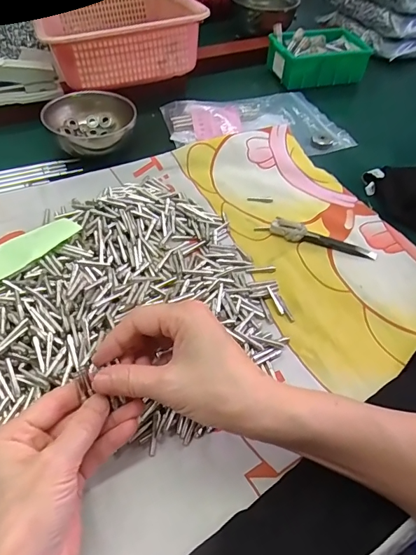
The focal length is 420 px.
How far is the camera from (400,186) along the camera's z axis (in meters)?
0.470

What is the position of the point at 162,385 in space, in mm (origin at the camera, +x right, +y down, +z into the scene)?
(-26, 61, 241)

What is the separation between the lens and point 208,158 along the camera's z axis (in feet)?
1.678

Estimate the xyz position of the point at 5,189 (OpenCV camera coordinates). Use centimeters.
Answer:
(-22.0, -9.5, 45.8)

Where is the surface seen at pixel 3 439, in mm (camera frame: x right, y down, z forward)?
(-114, 90, 235)

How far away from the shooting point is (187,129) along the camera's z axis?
0.565 meters

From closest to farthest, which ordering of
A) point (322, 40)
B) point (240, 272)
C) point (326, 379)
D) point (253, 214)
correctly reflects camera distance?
point (326, 379) → point (240, 272) → point (253, 214) → point (322, 40)

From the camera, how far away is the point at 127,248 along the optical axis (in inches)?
16.16

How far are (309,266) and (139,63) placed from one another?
336mm

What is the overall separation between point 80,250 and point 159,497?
0.221 meters

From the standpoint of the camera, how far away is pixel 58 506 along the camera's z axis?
8.32 inches

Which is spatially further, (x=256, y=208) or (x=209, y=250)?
(x=256, y=208)

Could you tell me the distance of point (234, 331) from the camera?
34.8 centimetres

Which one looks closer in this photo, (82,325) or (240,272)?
(82,325)

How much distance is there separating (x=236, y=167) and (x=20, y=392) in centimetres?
34.1

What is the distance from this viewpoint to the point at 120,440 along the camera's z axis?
0.263 metres

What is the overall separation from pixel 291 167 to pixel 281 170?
0.013 metres

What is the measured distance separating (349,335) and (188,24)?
41.1 cm

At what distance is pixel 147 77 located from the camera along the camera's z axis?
0.541m

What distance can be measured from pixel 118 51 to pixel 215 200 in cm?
22.2

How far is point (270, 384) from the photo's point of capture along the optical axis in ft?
0.793

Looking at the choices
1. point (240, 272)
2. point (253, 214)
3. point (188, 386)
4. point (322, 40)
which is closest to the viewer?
point (188, 386)

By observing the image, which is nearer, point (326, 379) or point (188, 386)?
point (188, 386)
